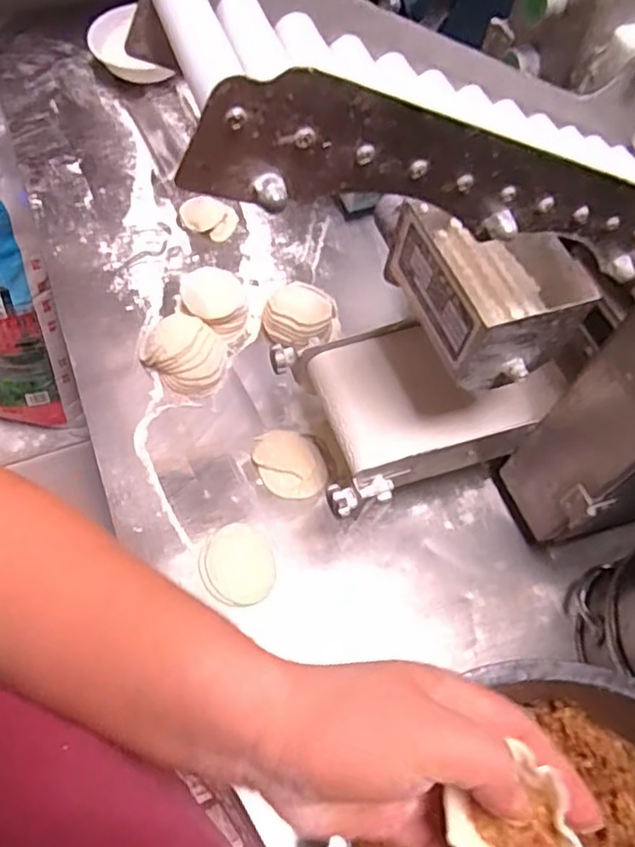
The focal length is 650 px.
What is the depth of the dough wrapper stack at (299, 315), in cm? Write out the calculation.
Opposite edges: (261, 315), (337, 315)
Actual size ~ 9.0 cm
Size in pixels = 337 - 261 = 76 px
Distance from the camera = focal length * actual size / size in pixels = 650 * 9.0 / 76 = 77.0 cm
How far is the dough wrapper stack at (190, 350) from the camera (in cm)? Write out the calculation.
Opposite edges: (149, 328), (215, 391)
Actual size ~ 10.4 cm
Size in pixels = sqrt((215 - 149)**2 + (391 - 328)**2) = 91 px
Distance from the camera = focal length * actual size / size in pixels = 650 * 10.4 / 91 = 74.3 cm
